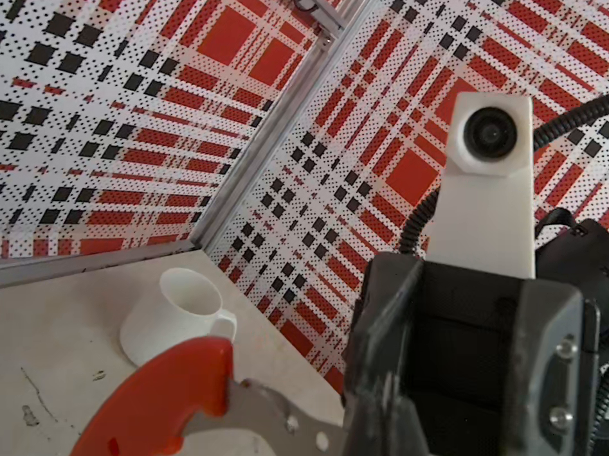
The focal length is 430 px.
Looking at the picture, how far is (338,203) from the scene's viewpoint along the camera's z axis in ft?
2.578

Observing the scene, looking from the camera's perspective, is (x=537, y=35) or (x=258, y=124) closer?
(x=537, y=35)

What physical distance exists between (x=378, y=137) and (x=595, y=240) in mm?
543

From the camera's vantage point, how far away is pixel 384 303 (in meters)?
0.137

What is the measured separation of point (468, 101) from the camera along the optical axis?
6.56 inches

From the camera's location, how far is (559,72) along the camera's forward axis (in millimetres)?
605

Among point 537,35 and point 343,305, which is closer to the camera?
point 537,35

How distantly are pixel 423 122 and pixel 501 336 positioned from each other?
593mm

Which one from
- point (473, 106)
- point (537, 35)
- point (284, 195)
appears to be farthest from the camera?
point (284, 195)

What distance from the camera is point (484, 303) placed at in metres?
0.168

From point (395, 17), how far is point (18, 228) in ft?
2.016

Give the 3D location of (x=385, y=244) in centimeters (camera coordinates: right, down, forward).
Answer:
(14.7, 2.5, 75.2)

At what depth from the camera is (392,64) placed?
2.366 ft

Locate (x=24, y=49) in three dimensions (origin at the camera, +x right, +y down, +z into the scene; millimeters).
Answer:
(-259, -161, 453)

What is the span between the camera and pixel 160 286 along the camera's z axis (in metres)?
0.547

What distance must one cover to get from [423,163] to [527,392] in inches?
23.85

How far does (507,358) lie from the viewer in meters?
0.164

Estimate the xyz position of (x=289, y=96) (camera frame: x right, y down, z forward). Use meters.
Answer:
(-0.021, -0.221, 0.772)

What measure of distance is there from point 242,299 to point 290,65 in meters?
0.383

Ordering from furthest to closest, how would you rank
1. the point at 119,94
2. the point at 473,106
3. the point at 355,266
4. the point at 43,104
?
the point at 355,266, the point at 119,94, the point at 43,104, the point at 473,106

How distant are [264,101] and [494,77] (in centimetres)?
39.2

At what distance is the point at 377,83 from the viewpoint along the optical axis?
73.6 centimetres

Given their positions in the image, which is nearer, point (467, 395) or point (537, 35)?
point (467, 395)
